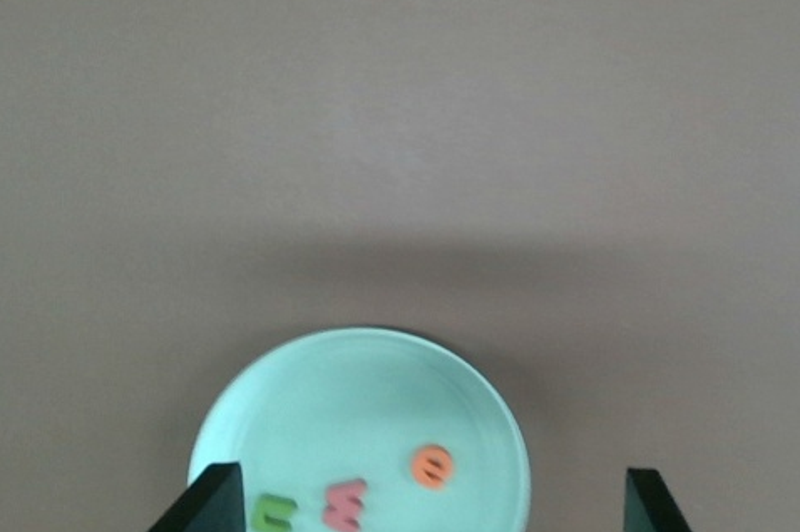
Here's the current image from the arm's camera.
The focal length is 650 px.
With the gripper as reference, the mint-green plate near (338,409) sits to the left.
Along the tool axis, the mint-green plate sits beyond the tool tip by 8.9 inches.
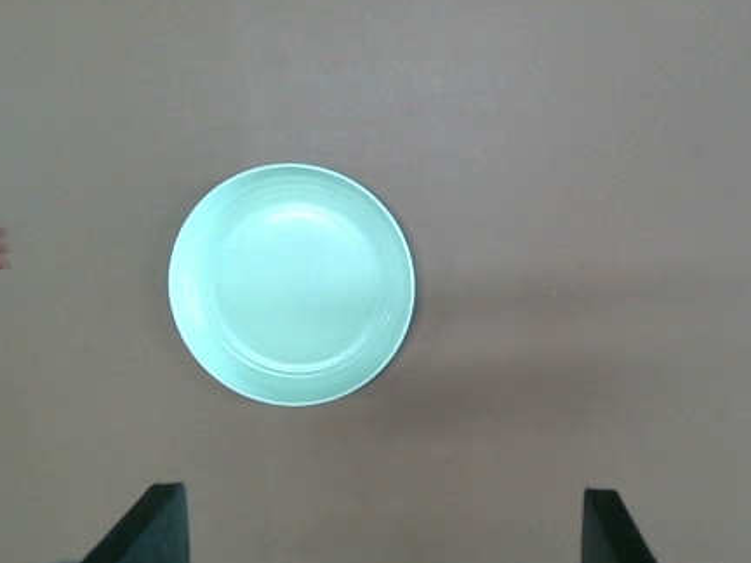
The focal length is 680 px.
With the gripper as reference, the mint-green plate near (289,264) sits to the left.
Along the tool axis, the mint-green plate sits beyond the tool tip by 15.8 inches.
